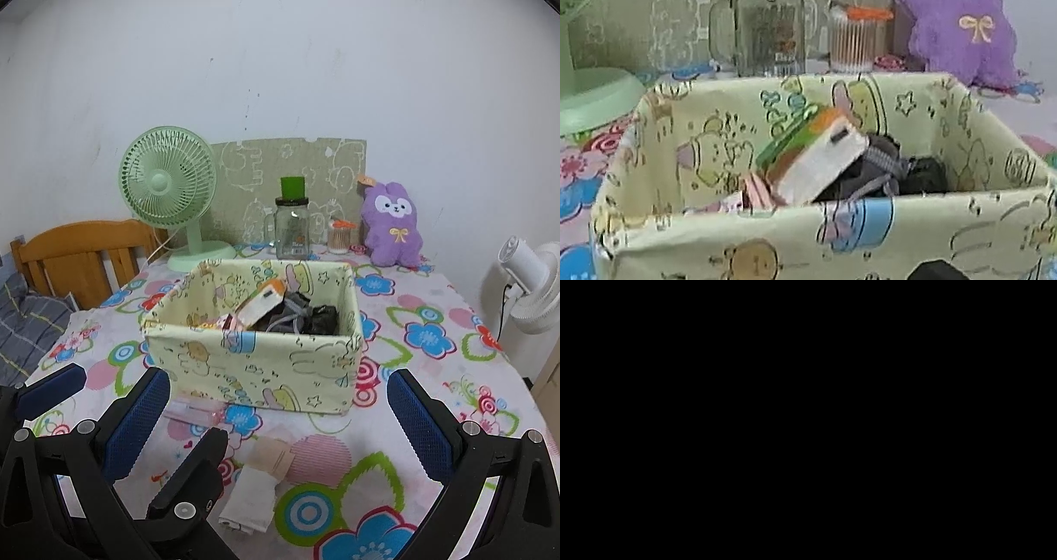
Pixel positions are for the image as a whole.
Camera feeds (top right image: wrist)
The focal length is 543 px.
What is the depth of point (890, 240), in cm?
20.6
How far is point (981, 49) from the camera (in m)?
0.574
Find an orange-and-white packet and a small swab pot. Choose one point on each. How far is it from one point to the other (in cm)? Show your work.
Orange-and-white packet: at (815, 158), depth ≈ 26.7 cm
Small swab pot: at (859, 34), depth ≈ 61.1 cm
Difference in the image plane ≈ 18.5 cm
Depth difference = 61.1 − 26.7 = 34.4 cm
Total distance = √(difference in the image plane² + depth difference²) = √(18.5² + 34.4²) = 39.1 cm
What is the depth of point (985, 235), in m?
0.210
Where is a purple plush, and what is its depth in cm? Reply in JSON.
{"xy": [956, 8], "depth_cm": 57.3}
